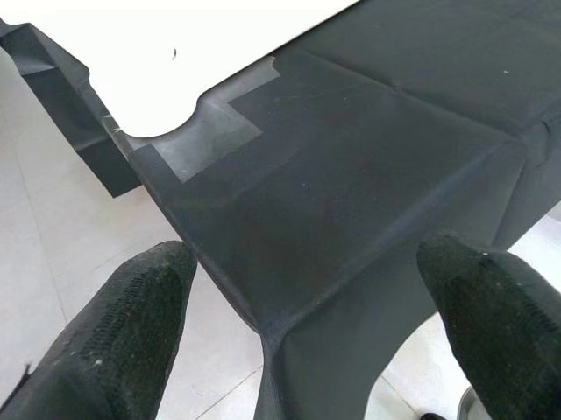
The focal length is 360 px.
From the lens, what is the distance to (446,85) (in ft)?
0.856

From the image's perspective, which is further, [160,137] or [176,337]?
[160,137]

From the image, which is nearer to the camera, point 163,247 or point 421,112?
point 163,247

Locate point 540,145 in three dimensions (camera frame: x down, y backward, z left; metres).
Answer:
(-0.044, -0.238, -0.171)

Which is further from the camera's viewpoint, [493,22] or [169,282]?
[493,22]

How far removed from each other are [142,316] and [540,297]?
2.93 inches

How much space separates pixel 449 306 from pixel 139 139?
0.810ft

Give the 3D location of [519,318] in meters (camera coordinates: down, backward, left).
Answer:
(0.020, -0.065, -0.043)

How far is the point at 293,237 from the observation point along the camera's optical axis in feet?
0.665

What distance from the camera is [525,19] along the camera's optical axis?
29.9cm

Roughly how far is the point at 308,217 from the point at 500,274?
5.56 inches

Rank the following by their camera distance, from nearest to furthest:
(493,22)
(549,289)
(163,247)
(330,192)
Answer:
(549,289)
(163,247)
(330,192)
(493,22)

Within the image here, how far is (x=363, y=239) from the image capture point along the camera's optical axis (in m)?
0.195

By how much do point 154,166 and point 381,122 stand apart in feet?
0.527

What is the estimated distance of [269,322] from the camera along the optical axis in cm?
17.2

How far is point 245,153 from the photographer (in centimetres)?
24.8

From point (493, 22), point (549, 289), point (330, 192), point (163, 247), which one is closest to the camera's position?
point (549, 289)

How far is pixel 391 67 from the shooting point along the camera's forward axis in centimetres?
27.8

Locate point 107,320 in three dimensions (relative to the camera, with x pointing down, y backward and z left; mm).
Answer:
(20, -65, 32)

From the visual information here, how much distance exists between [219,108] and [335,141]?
0.099 metres

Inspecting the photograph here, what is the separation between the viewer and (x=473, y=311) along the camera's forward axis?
0.252ft

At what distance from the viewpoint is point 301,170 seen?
0.761 ft

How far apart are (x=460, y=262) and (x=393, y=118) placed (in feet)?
0.606
